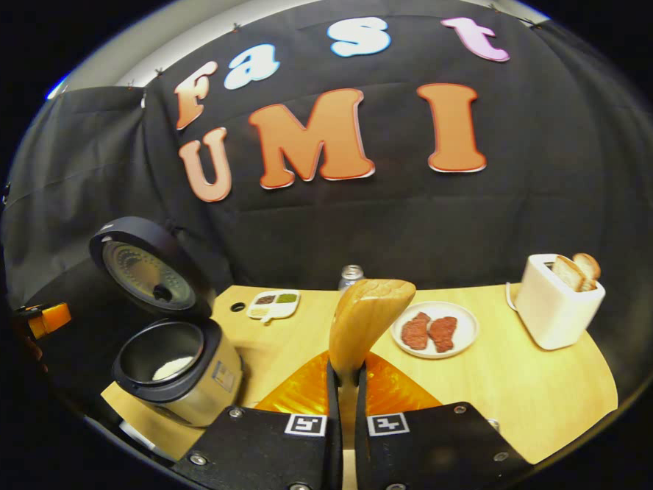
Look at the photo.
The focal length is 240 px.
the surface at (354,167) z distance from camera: 63.9 cm
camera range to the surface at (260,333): 59.6 cm
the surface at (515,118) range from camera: 41.4 cm
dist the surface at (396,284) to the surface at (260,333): 60.3 cm
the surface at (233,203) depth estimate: 85.5 cm
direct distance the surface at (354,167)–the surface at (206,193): 64.5 cm
